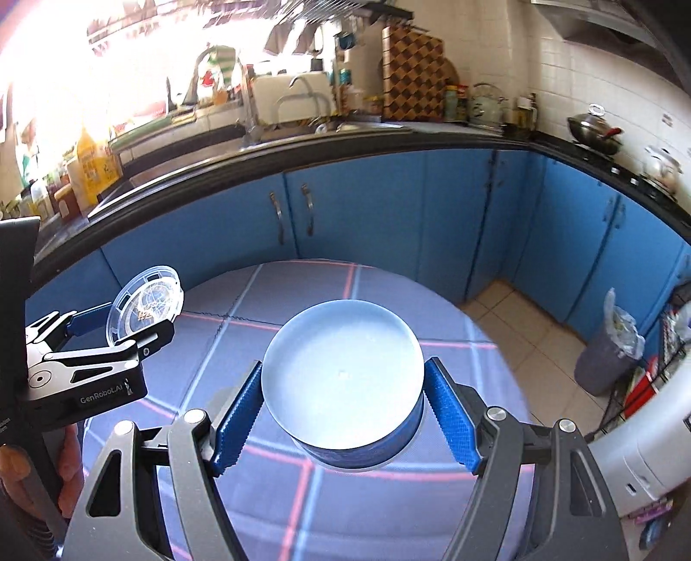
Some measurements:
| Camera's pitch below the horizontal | 39° |
